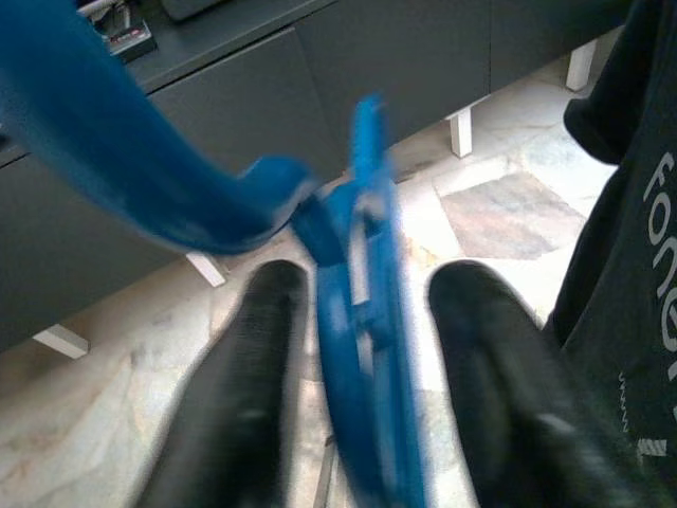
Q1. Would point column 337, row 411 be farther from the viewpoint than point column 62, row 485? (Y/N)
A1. N

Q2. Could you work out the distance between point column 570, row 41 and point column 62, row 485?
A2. around 1.459 m

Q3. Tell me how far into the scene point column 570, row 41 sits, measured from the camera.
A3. around 0.954 m

